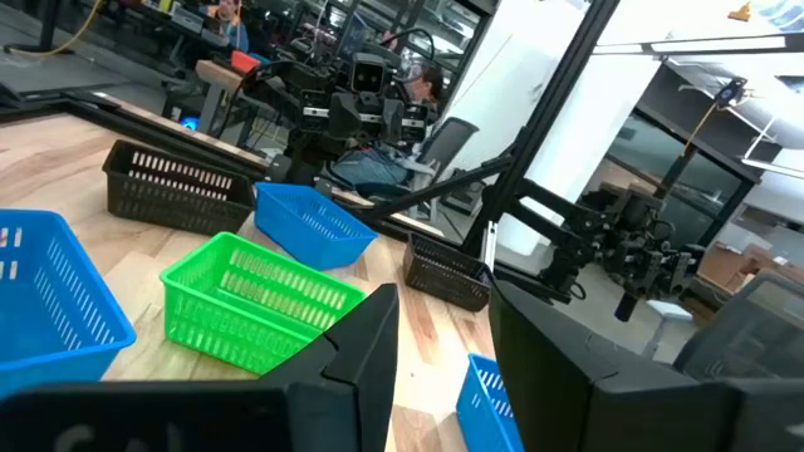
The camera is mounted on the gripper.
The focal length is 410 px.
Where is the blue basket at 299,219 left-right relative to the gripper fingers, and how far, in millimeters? left 148 mm
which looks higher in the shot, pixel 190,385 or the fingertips the fingertips
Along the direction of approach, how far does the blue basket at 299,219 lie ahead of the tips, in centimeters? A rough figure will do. 40 cm
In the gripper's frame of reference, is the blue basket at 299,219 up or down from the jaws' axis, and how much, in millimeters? down 109 mm
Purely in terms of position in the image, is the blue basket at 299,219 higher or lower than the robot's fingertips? higher
